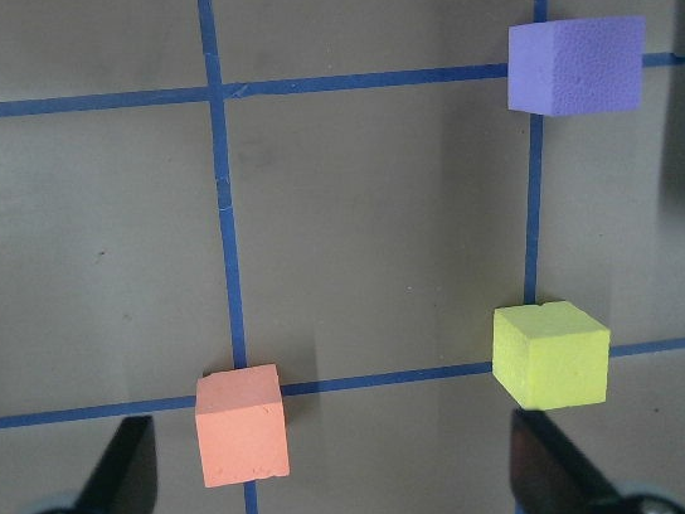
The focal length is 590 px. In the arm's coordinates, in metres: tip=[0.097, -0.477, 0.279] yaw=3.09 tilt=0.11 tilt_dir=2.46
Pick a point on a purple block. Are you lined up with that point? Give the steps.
Purple block: pixel (578, 66)
Going straight down, the gripper lands at: (268, 226)
Gap right in the image ≈ 0.194 m
Gap up in the image ≈ 0.109 m
Image right, in the arm's axes = (cos(yaw), sin(yaw)) = (cos(3.09), sin(3.09)) = (-0.999, 0.052)
Image up, in the arm's axes = (-sin(yaw), cos(yaw)) = (-0.052, -0.999)
Move = gap right × image right + gap up × image up = 0.194 × (-0.999, 0.052) + 0.109 × (-0.052, -0.999) = (-0.199, -0.099) m
New position = tip + move = (0.097, -0.477) + (-0.199, -0.099) = (-0.102, -0.576) m
Distance to move = √((-0.199)² + (-0.099)²) = 0.222 m
Lined up (within 0.02 m)? 0.222 ≥ 0.02, so no
